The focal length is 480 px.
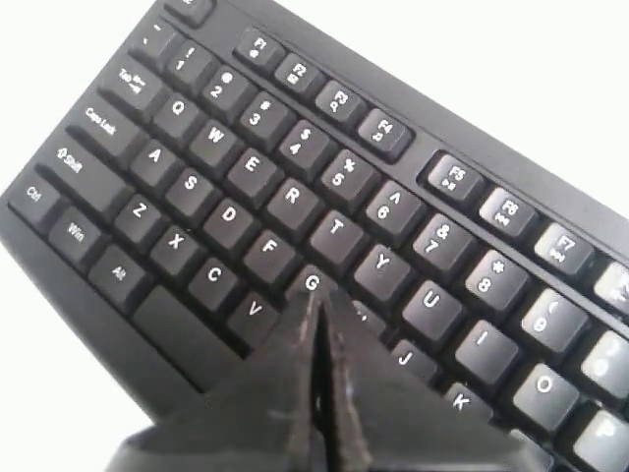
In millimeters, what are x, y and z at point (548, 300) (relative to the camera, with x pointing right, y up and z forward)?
(69, -25, 143)

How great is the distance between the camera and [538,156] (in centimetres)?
17.5

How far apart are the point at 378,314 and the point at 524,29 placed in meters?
0.125

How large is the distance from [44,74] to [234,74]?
0.096 meters

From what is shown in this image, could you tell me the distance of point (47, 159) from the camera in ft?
0.625

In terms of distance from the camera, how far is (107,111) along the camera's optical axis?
0.188 metres

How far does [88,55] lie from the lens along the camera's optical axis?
21.4 cm

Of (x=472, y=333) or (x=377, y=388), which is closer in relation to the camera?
(x=377, y=388)

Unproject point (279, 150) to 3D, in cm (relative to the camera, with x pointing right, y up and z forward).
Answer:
(-1.2, 2.3, 17.0)

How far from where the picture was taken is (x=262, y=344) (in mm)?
89

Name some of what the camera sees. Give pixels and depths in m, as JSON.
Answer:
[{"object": "keyboard", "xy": [247, 167], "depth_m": 0.172}]

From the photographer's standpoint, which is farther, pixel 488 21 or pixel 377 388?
pixel 488 21

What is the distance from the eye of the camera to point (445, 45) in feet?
0.627

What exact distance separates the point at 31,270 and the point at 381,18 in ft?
0.556

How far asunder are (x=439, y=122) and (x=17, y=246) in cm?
16.7

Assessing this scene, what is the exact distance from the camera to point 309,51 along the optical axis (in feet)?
0.587

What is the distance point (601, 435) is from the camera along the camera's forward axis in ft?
0.438

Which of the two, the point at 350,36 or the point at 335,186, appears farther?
the point at 350,36
